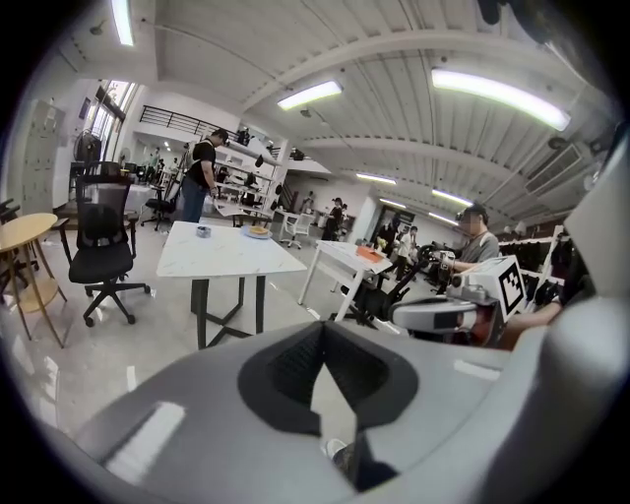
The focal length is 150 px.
Point 215,243 vs point 251,190: is the first one farther from the camera? (Y/N) N.
Check which of point 211,215 and point 275,287 is farther from the camera. Point 211,215.
How much more depth does point 244,159 have than point 317,285, in meters? Roughly is fine. Roughly 4.7 meters.
At what distance from the camera does point 396,120 appear, in meters? Roughly is fine. Roughly 1.8 meters.
What is the true 3D distance from point 317,285 to point 251,190, in meters? Roughly is fine. Roughly 2.5 meters.
